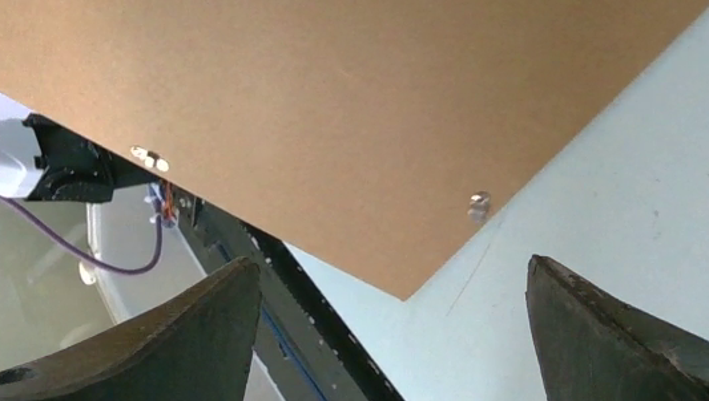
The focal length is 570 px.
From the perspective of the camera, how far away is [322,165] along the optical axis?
319 mm

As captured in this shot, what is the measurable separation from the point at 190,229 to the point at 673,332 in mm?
629

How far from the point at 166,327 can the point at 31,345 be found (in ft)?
9.967

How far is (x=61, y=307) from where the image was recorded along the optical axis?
9.311 ft

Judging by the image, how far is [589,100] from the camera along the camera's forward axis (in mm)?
240

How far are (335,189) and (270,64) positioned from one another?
0.267 feet

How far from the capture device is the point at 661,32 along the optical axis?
0.690 ft

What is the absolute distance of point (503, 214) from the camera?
0.304 metres

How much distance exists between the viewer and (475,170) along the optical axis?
290mm

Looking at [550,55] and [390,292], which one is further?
[390,292]

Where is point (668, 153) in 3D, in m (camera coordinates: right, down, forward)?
(0.129, -0.019, 0.226)

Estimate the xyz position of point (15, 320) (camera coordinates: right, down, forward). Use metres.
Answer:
(-1.570, 0.560, 2.753)

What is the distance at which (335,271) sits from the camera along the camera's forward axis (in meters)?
0.454

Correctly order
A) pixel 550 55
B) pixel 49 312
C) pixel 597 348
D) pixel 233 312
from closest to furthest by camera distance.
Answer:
pixel 597 348, pixel 233 312, pixel 550 55, pixel 49 312

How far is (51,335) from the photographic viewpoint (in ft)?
9.020

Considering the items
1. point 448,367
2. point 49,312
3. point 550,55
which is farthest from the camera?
point 49,312

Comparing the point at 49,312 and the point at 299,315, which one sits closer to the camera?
the point at 299,315

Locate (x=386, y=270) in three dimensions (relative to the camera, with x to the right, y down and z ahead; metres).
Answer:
(0.021, 0.045, 0.365)

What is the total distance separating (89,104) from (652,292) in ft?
1.027

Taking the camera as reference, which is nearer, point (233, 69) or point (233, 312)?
point (233, 312)

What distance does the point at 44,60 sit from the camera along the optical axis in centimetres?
32.5

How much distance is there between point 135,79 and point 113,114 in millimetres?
35

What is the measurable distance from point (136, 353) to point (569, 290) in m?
0.080
